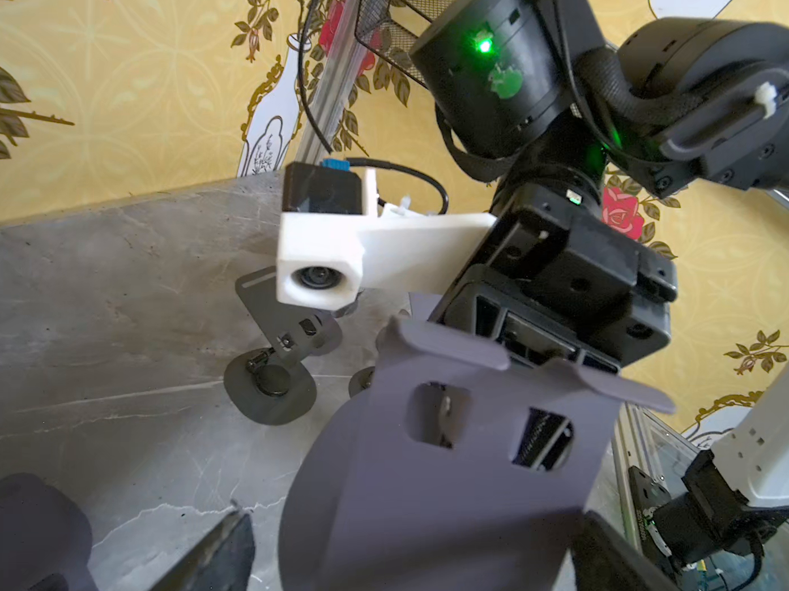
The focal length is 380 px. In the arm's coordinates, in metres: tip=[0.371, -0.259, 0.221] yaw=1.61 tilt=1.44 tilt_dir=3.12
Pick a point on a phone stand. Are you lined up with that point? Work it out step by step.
Phone stand: at (422, 517)
Going straight down, the gripper lands at: (405, 533)
Error right in the image ≈ -0.002 m
Error up in the image ≈ -0.003 m
Image right, in the arm's axes = (cos(yaw), sin(yaw)) = (cos(1.61), sin(1.61)) = (-0.039, 0.999)
Image up, in the arm's axes = (-sin(yaw), cos(yaw)) = (-0.999, -0.039)
Move = error right * image right + error up * image up = -0.002 * (-0.039, 0.999) + (-0.003) * (-0.999, -0.039) = (0.003, -0.002) m
Goal = tip + move = (0.371, -0.259) + (0.003, -0.002) = (0.374, -0.261) m
Distance to move = sqrt(0.003^2 + (-0.002)^2) = 0.004 m
Lined up (within 0.02 m)? 0.004 < 0.02, so yes
